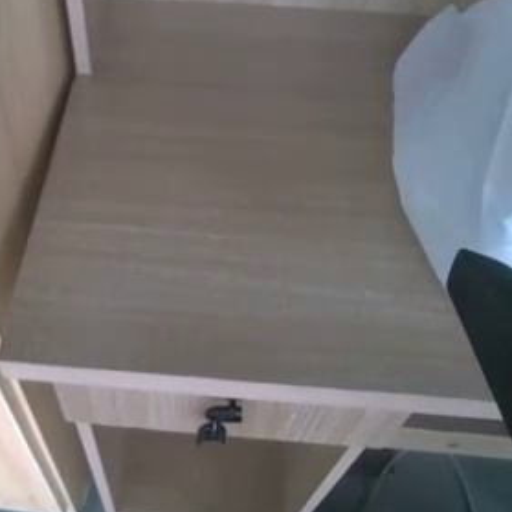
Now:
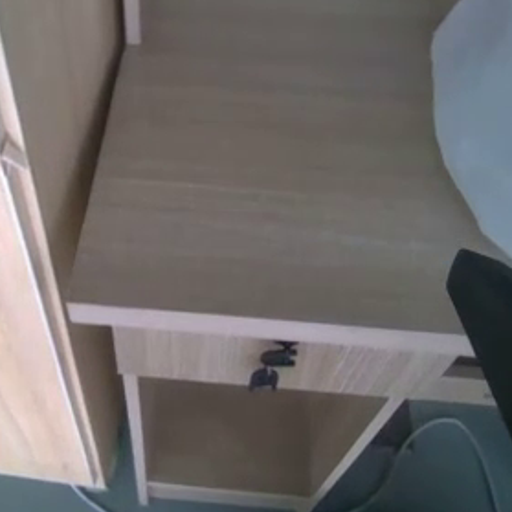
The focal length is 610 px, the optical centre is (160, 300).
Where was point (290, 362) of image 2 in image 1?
[237, 418]
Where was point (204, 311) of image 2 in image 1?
[141, 370]
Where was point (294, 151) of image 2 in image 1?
[246, 190]
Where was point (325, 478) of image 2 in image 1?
[298, 511]
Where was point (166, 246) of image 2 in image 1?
[104, 297]
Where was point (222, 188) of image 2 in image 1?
[168, 231]
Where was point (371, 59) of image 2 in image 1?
[332, 89]
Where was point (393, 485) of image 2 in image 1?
out of view
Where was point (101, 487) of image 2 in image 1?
out of view
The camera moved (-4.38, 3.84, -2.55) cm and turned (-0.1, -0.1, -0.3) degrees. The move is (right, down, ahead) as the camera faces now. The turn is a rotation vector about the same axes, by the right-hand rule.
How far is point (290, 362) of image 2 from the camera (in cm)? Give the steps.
Same point in image 1: (237, 418)
Lens distortion: small
Corrected for the turn = (237, 418) rotated by (0.1, 0.1, 0.3) degrees = (237, 417)
Disparity in y = 417 − 362 = 55 px
Pixels from centre = 417 − 300 = 117 px
Depth = (focal length × move down − pixels from centre × move ahead) ÷ disparity = (610 × 3.84 − 117 × (-2.55)) ÷ 55 = (2342.4 − (-298.35)) ÷ 55 = 2640.75 ÷ 55 = 48.0 cm
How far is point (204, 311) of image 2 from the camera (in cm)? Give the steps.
Same point in image 1: (141, 370)
Lens distortion: small
Corrected for the turn = (141, 370) rotated by (0.1, 0.1, 0.3) degrees = (142, 369)
Disparity in x = 142 − 204 = -62 px
Pixels from centre = 142 − 160 = -18 px
Depth = (focal length × move right − pixels from centre × move ahead) ÷ disparity = (610 × (-4.38) − (-18) × (-2.55)) ÷ (-62) = (-2671.8 − 45.9) ÷ (-62) = -2717.7 ÷ (-62) = 43.8 cm
